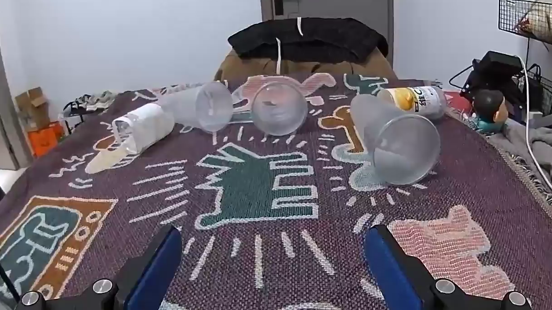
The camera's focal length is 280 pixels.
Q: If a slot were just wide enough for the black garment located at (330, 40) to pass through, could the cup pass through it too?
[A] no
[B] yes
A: [B]
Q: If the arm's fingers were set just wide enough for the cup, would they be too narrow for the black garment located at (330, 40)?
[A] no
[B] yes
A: [B]
